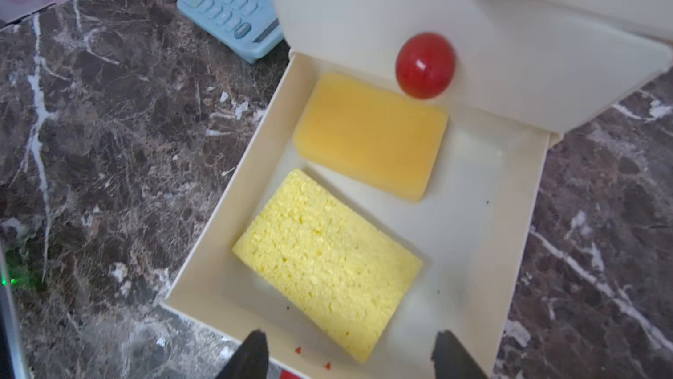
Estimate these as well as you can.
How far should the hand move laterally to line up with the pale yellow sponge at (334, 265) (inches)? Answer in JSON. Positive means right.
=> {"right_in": -0.4}
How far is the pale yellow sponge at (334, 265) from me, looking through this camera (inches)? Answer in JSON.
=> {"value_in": 8.7}
